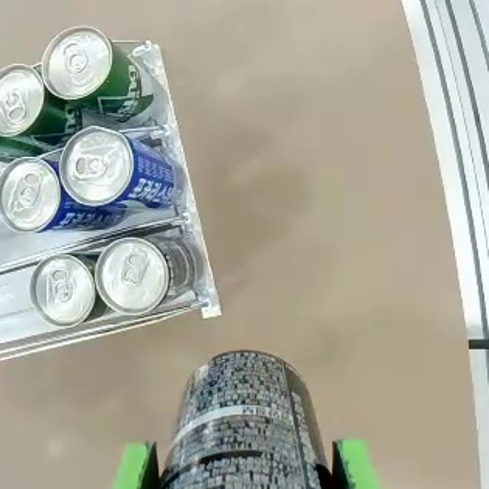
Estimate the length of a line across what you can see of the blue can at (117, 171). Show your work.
Physical size ≈ 4.7 cm
Endpoints: (117, 132), (117, 205)
Size in pixels = 205 - 132 = 73 px
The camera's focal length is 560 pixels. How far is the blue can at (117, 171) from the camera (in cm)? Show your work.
Depth = focal length × physical size / size in pixels = 560 × 4.7 / 73 = 36.1 cm
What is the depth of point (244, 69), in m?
0.464
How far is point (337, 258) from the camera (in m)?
0.474
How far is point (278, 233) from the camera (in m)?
0.477
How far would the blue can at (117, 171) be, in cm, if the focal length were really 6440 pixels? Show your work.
Depth = focal length × physical size / size in pixels = 6440 × 4.7 / 73 = 414.6 cm
